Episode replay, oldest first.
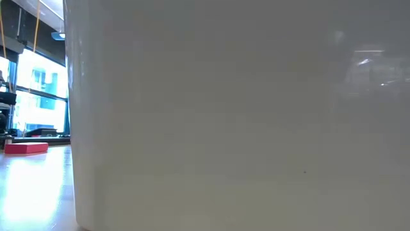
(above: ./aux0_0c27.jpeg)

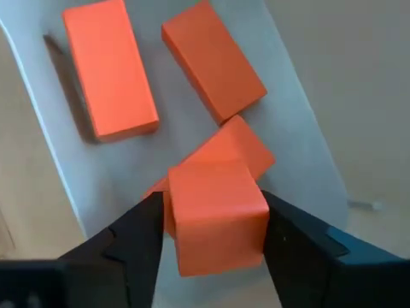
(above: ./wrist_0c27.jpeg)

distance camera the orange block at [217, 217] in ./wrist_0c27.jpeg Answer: 0.087m
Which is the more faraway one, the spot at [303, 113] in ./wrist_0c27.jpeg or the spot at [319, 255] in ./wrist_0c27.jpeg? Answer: the spot at [303, 113] in ./wrist_0c27.jpeg
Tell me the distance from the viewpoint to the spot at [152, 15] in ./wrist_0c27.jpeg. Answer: 0.160m
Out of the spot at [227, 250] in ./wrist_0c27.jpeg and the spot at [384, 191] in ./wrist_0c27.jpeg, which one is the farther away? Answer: the spot at [384, 191] in ./wrist_0c27.jpeg
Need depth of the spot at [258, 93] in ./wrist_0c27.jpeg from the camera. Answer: 0.149m
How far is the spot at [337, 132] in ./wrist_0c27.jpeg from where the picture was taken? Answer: 0.159m
